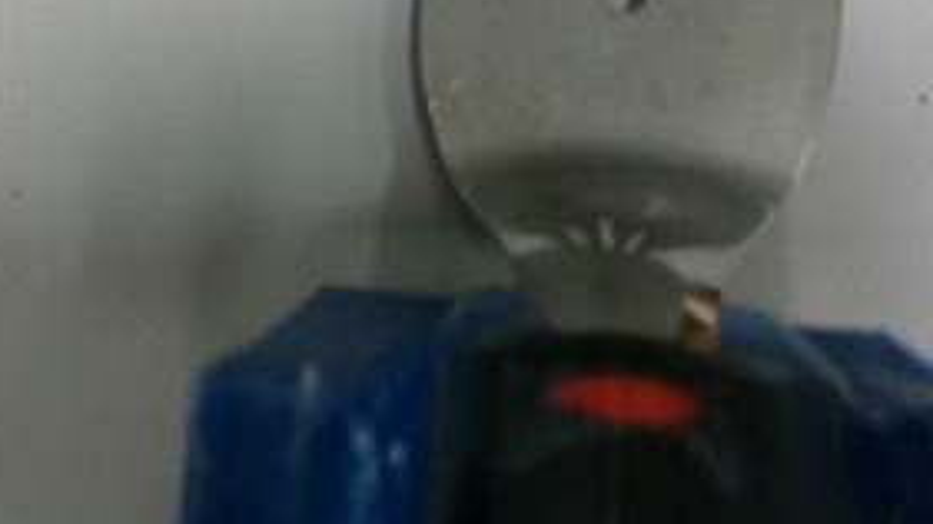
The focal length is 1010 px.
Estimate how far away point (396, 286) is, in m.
0.104
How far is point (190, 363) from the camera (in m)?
0.104
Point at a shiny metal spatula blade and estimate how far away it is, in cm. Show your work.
Position in the image: (625, 111)
Edges: (426, 101), (825, 101)
Size in the image = 825 - 426 = 399 px
Real size ~ 3.8 cm
Distance from the camera = focal length * real size / size in the image = 1010 * 3.8 / 399 = 9.6 cm
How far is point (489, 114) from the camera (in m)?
0.097
